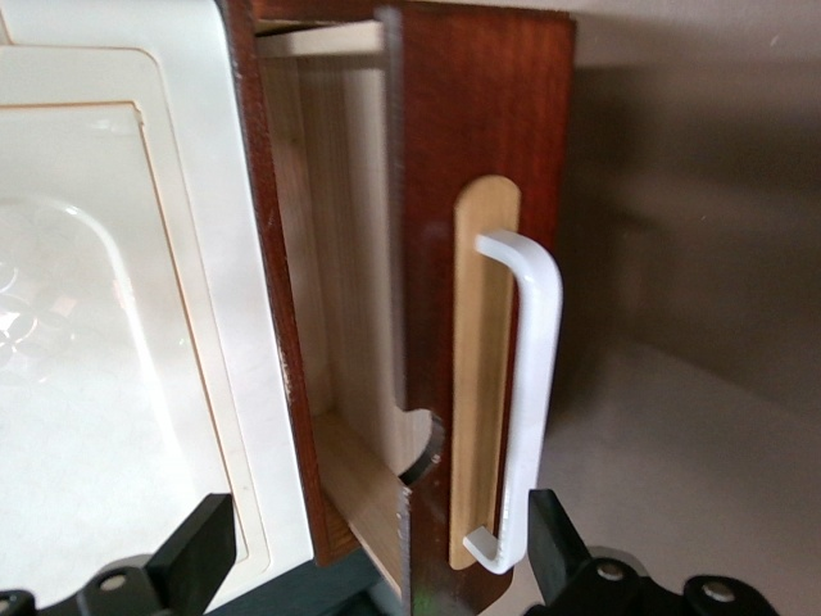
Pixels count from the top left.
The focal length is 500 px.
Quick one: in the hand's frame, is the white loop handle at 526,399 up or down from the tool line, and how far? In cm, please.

up 1.4

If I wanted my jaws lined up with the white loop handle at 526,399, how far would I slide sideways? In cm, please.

right 5.6

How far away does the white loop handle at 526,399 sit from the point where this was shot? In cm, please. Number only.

19.6

